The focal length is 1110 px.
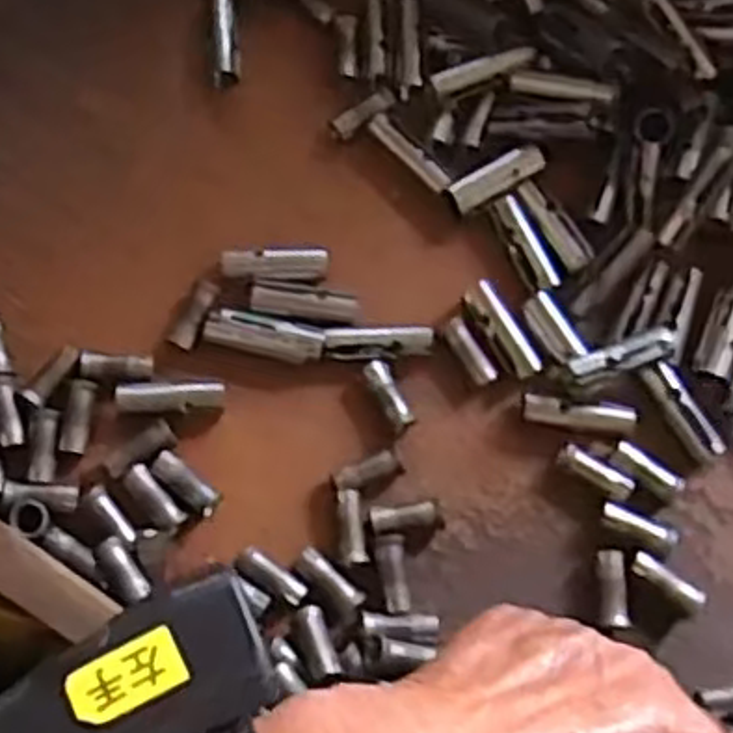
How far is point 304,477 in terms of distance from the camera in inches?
14.83

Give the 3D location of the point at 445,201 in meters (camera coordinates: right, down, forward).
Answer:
(0.027, -0.059, 0.403)

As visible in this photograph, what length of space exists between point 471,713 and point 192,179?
0.223 m

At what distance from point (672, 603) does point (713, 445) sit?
0.054 metres

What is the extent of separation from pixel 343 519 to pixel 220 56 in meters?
0.175

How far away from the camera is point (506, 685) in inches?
11.07

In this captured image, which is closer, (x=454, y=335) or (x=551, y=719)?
(x=551, y=719)

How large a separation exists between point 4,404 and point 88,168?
0.095 metres

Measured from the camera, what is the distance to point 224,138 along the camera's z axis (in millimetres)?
409

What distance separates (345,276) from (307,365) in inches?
1.65

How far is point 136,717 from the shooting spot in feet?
0.739

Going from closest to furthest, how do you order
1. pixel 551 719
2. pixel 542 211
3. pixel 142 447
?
pixel 551 719 < pixel 142 447 < pixel 542 211

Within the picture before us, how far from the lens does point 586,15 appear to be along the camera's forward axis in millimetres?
400

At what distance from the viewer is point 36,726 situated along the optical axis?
22.3 centimetres

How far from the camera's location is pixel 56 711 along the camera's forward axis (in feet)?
0.733

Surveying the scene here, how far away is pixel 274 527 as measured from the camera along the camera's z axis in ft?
1.219

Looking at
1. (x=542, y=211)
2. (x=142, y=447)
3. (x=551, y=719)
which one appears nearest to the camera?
(x=551, y=719)

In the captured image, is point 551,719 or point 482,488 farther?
point 482,488

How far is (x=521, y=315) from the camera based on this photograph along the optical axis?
0.393m

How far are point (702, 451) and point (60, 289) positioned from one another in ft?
0.746

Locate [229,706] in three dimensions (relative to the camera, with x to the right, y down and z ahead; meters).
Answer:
(-0.029, 0.071, 0.230)

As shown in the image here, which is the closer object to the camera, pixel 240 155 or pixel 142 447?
pixel 142 447

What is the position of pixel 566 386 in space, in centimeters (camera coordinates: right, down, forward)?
(6.6, 0.7, 38.3)
